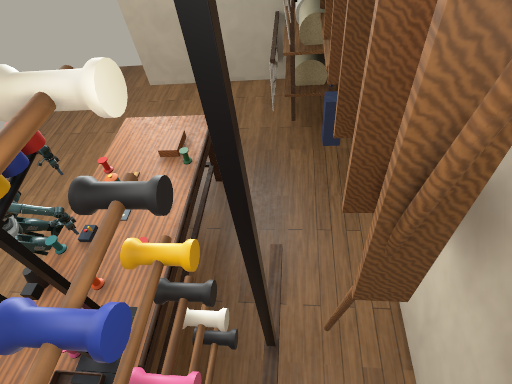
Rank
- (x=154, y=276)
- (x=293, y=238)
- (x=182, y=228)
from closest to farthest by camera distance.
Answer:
(x=154, y=276) < (x=182, y=228) < (x=293, y=238)

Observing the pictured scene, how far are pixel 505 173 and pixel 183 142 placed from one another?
2.38 m

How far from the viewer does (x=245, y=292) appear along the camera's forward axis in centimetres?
279.6

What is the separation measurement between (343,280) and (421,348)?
78.1 centimetres

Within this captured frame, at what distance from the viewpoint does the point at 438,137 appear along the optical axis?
656mm

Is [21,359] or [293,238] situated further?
[293,238]

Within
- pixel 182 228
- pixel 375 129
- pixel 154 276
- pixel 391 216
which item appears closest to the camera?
pixel 391 216

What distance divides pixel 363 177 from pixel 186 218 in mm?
1475

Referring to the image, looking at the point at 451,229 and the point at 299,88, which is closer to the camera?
the point at 451,229

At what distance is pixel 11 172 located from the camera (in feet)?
4.00

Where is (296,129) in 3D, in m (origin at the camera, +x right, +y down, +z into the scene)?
(0.536, -0.827, 4.192)

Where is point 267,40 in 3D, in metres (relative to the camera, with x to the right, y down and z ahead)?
(0.168, -2.210, 4.618)

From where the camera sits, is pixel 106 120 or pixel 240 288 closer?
pixel 240 288

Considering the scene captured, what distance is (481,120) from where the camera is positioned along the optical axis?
0.51 meters

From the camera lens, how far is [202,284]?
1204 mm

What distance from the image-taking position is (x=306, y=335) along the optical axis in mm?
2511

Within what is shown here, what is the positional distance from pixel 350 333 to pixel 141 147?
2.42 metres

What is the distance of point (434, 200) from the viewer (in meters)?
0.71

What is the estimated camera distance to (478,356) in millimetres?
1458

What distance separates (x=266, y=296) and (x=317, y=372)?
148.8cm

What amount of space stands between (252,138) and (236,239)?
1552 mm

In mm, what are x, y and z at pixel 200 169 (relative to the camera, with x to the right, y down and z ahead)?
(-489, -198, 2790)

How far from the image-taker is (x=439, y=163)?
0.65 m
